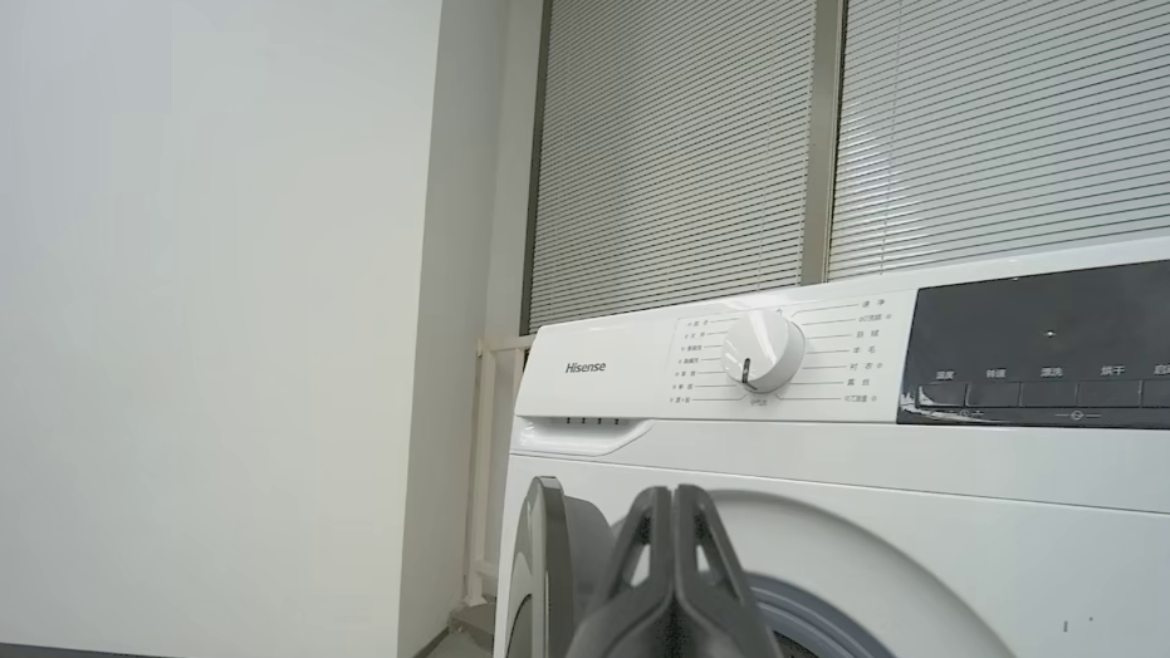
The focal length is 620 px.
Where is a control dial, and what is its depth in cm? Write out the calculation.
Pixel: (762, 350)
Edge pixels: (738, 381), (786, 319)
Apparent span = sqrt((786 - 738)^2 + (381 - 319)^2) = 78 px
True span: about 5.1 cm
Depth = focal length * true span / apparent span = 620 * 5.1 / 78 = 40.5 cm
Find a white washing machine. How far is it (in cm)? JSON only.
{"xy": [980, 491], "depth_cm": 31.2}
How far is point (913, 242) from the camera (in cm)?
115.9
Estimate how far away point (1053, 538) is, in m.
0.28
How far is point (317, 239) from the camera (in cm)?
144.4
